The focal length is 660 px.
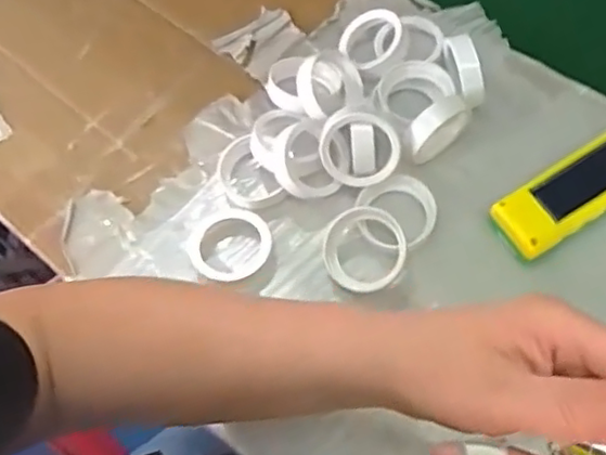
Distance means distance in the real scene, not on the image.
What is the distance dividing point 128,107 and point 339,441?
0.296 m

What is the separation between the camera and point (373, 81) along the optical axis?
0.480 m

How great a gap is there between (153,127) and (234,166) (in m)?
0.080

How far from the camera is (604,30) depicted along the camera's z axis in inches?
24.22

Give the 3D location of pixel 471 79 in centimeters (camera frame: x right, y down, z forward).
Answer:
(11.6, -10.3, 44.1)

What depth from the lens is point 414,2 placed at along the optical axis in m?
0.515

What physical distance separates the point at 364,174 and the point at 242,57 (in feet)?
0.507

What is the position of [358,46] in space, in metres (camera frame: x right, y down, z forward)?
(0.044, -0.144, 0.510)

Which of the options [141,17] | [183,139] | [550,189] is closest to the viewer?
[550,189]

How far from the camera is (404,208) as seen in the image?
44.1 centimetres

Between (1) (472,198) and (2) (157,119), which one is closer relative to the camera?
(1) (472,198)

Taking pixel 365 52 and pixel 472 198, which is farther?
pixel 365 52

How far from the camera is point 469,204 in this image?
433 mm

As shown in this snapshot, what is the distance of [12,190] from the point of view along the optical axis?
19.34 inches

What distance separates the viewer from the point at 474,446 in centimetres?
25.7

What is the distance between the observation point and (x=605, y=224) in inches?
16.31

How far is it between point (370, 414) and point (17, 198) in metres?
0.294

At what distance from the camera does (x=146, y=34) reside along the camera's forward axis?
540mm

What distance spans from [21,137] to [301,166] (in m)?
0.230

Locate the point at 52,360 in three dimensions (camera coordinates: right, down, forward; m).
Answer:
(-0.121, 0.064, 0.334)

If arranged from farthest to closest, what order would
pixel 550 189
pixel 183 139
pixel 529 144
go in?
pixel 183 139 > pixel 529 144 > pixel 550 189

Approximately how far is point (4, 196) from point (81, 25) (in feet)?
0.532

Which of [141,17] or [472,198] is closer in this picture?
[472,198]
